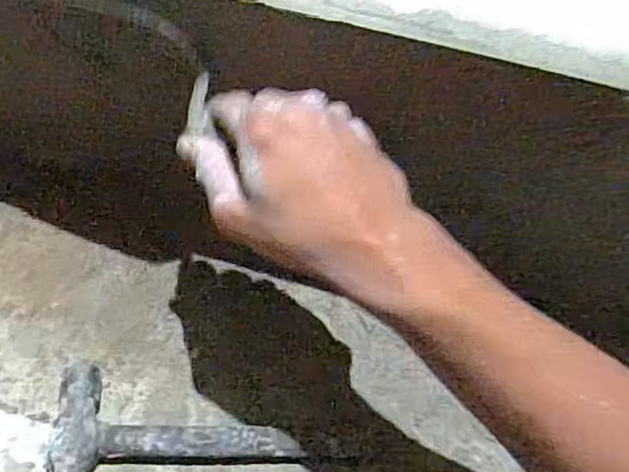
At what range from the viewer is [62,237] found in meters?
0.515

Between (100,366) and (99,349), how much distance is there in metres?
0.013

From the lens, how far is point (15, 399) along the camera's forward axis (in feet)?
1.442

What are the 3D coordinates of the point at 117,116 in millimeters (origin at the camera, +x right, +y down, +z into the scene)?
(-165, -100, 502)

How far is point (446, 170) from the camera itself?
0.439 m

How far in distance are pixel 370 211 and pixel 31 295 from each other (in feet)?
0.990

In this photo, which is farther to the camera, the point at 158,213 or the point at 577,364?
the point at 158,213

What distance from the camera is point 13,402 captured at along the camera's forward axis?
438 mm

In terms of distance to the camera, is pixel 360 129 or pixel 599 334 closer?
pixel 360 129

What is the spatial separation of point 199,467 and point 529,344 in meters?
0.245

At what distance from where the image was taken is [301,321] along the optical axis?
1.711 ft

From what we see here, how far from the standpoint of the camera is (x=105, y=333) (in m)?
0.481

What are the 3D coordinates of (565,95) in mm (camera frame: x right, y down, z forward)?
(138, -82, 389)

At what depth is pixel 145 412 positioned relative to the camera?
462 millimetres

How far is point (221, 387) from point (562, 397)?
24.7 cm

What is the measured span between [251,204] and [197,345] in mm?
198

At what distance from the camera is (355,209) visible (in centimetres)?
32.9

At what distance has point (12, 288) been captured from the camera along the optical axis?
0.482 m

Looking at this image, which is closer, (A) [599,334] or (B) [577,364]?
(B) [577,364]

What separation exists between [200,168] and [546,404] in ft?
0.687

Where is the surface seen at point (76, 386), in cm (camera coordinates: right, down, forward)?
(-16.9, 10.5, 43.0)
